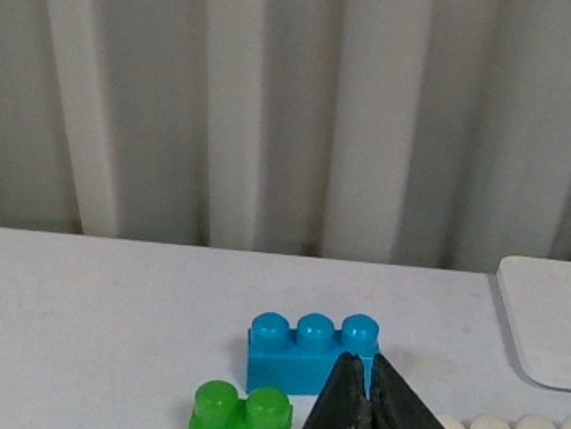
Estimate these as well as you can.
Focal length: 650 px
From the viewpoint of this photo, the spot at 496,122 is 624 mm away.
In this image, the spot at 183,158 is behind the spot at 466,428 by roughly 229 mm.
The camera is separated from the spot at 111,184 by 662 mm.
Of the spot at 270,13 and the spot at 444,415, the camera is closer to the spot at 444,415.
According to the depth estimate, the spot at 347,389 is 87 mm from the camera.
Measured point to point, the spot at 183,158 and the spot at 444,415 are 380 mm apart.
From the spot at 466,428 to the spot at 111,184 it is 412 mm.
